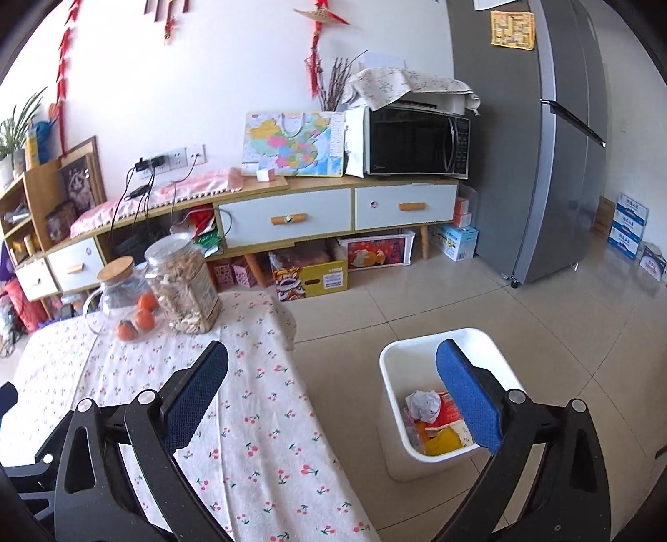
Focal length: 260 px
[request] What's the depth to the low sideboard at (288, 209)? Use a full sentence.
[reply] The camera is separated from the low sideboard at (288, 209) by 34.1 in.
[request] Let me know the depth of the red packet at (448, 413). Use a full sentence.
[reply] The image puts the red packet at (448, 413) at a depth of 17.9 in.
[request] Tell me how far into the scene the crumpled white paper at (423, 405) sits, measured from the camera. Use a full sentence.
[reply] Looking through the camera, the crumpled white paper at (423, 405) is about 18.3 in away.
[request] Farther one, the spot at (372, 376) or the yellow wrapper at (442, 444)? Use a full sentence.
[reply] As for the spot at (372, 376) and the yellow wrapper at (442, 444), the farther away is the spot at (372, 376).
[request] For this image, determine the depth of the white bin at (434, 338). Tell me briefly.
[reply] The white bin at (434, 338) sits 17.0 in from the camera.
[request] Camera distance of the spot at (416, 187)? Use a full sentence.
[reply] The distance from the camera to the spot at (416, 187) is 37.1 in.
[request] Which one is more distant from the lens: the microwave at (417, 142) or the spot at (260, 293)? Use a full sentence.
[reply] In this photo, of the microwave at (417, 142) and the spot at (260, 293), the more distant one is the microwave at (417, 142).
[request] For this image, determine the depth of the spot at (253, 207). Tell me briefly.
[reply] The spot at (253, 207) is at a depth of 32.7 in.
